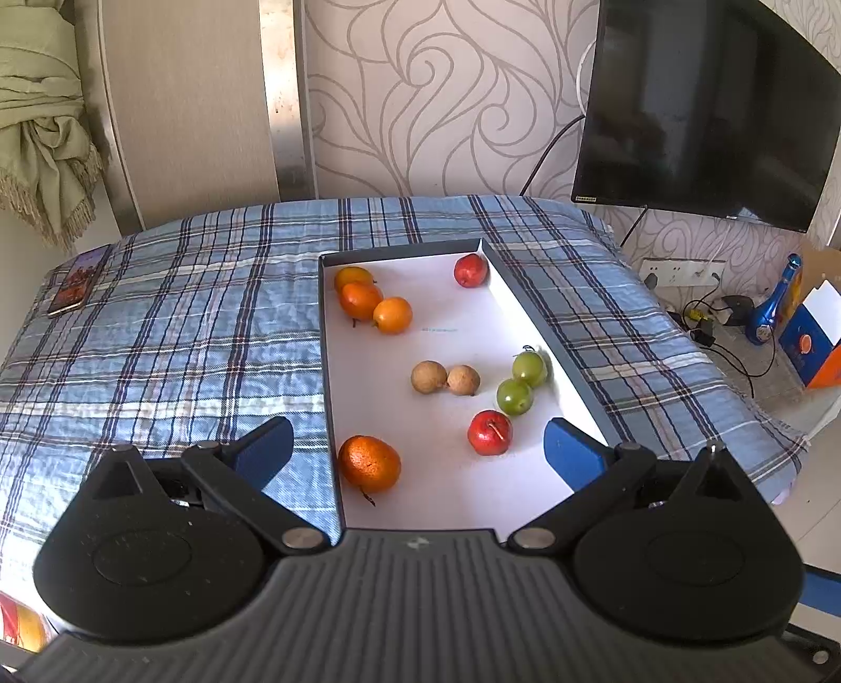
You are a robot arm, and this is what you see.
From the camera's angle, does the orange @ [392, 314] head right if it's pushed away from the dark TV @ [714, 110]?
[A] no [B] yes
A
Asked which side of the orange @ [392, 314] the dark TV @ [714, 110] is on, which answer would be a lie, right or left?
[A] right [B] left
B
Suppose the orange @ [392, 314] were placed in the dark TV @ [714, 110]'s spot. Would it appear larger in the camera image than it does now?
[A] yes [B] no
B
